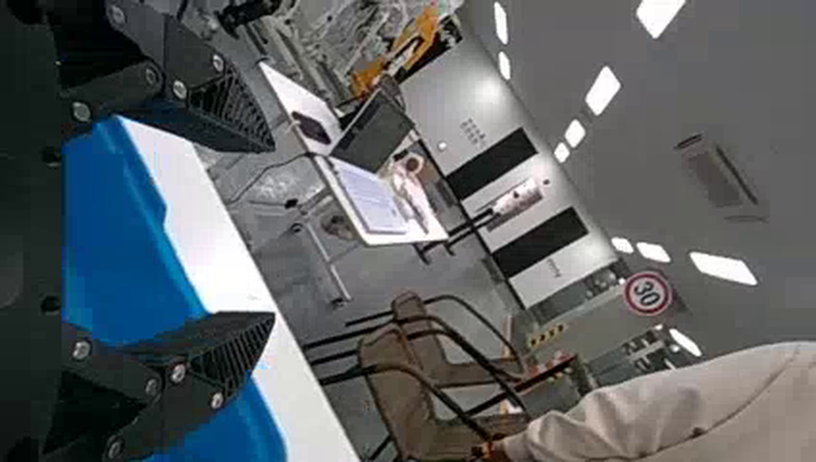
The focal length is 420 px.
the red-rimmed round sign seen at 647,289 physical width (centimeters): 46
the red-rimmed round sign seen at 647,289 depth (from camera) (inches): 170
